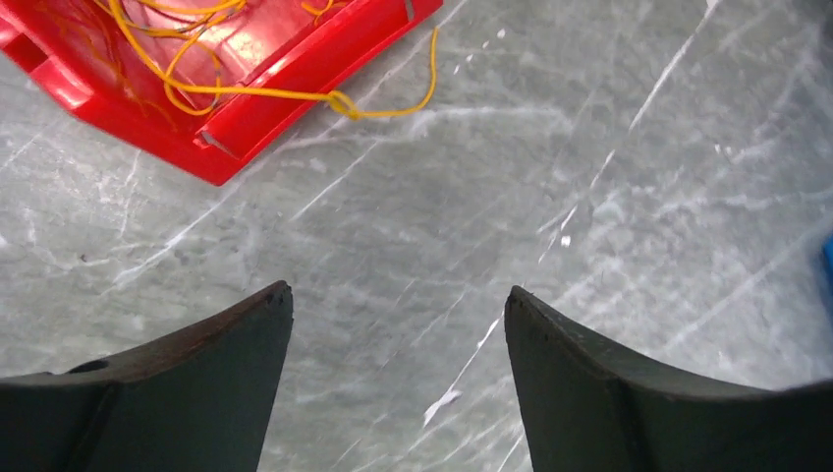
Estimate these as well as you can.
Robot, how far are your fingertips from the red plastic bin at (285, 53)?
Answer: 9.3 centimetres
